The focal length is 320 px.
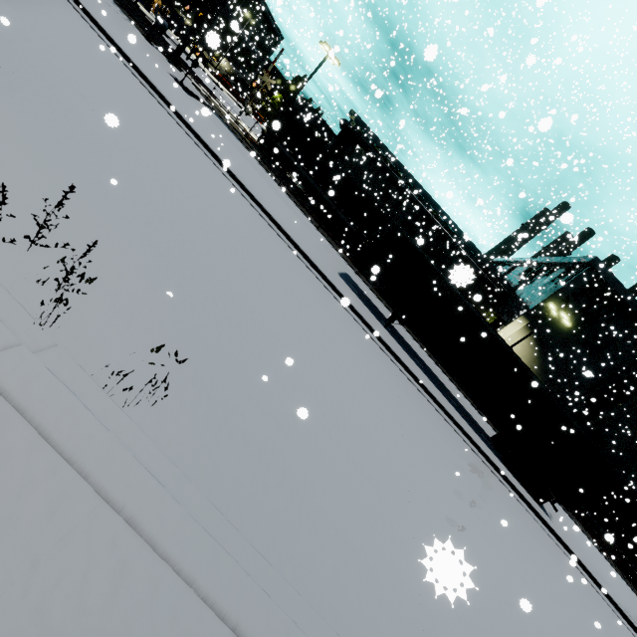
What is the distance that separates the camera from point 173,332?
4.41 meters

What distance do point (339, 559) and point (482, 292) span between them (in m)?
43.4

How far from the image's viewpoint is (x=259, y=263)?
8992 mm

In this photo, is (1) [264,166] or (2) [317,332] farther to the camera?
(1) [264,166]

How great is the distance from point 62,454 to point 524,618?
9.21 meters

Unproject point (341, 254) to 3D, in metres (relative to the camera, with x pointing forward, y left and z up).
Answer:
(22.73, -1.67, 4.58)

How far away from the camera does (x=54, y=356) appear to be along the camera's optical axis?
2885 mm

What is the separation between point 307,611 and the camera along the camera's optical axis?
3070 millimetres

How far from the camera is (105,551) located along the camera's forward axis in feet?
6.86

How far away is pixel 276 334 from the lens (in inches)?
267

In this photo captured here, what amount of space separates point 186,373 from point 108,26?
61.0 ft

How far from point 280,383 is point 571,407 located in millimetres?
37869

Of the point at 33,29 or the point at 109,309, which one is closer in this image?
the point at 109,309

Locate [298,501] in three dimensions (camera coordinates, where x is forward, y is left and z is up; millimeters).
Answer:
(4055, 260, -2325)

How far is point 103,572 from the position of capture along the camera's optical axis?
6.64 feet

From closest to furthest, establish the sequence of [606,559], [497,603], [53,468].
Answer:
[53,468] < [497,603] < [606,559]

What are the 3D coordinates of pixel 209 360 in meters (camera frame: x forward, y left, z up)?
(4.58, 1.57, -0.61)

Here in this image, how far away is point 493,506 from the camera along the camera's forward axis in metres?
10.4

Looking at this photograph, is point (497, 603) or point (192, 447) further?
point (497, 603)

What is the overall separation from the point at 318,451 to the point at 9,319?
4151mm

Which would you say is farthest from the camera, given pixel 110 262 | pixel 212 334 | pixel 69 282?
pixel 212 334

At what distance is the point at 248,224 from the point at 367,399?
690cm

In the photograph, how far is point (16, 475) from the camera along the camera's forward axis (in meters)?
2.02
